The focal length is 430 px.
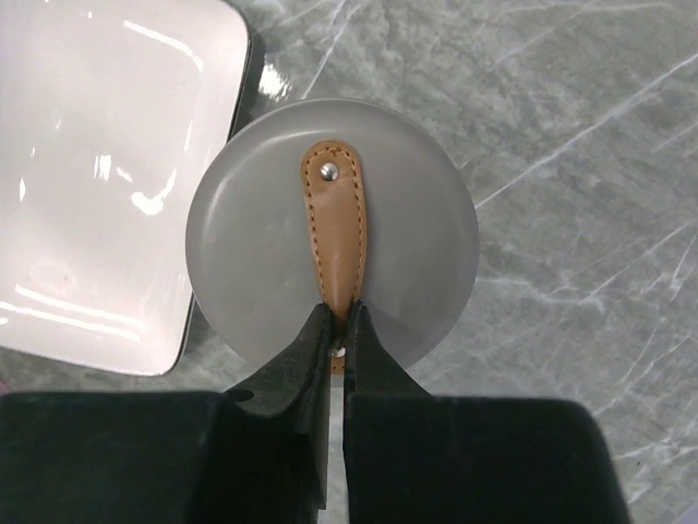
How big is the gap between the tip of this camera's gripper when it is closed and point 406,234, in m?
0.035

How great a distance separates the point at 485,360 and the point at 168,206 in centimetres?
26.9

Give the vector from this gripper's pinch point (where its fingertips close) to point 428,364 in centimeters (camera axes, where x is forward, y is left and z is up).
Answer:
(20.0, -6.3, -6.6)

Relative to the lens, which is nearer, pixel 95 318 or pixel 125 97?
pixel 125 97

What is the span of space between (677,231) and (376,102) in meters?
0.258

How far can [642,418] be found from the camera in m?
0.385

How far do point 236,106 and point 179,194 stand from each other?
0.069m

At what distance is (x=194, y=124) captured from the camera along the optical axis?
26.3 cm

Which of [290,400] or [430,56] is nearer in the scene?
[290,400]

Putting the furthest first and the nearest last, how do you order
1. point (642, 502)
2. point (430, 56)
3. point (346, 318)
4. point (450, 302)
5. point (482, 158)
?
point (642, 502) > point (482, 158) > point (430, 56) > point (450, 302) > point (346, 318)

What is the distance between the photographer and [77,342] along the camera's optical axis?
11.54 inches

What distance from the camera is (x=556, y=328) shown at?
13.79 inches

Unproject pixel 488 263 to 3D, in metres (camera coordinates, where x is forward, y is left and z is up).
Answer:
(0.329, -0.100, -0.003)

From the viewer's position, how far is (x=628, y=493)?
40.9 centimetres

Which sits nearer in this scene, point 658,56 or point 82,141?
point 82,141

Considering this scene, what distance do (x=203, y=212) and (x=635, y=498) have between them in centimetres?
48.5

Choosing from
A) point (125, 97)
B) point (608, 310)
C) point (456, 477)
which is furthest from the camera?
point (608, 310)

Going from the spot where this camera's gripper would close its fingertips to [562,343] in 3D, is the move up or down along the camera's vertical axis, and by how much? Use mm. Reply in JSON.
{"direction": "down", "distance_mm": 51}

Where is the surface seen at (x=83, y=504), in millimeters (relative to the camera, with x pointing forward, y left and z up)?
(29, 19, -17)

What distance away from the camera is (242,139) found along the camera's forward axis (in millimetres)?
139

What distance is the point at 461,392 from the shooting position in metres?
0.360

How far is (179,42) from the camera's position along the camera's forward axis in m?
0.249

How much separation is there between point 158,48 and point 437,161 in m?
0.204

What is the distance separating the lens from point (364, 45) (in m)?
0.279

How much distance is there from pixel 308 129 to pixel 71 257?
24.0cm

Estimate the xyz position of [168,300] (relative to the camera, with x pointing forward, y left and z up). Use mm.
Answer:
(293, 129, -28)

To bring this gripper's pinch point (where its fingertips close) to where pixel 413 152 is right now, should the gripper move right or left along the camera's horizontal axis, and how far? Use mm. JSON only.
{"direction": "right", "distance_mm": 24}
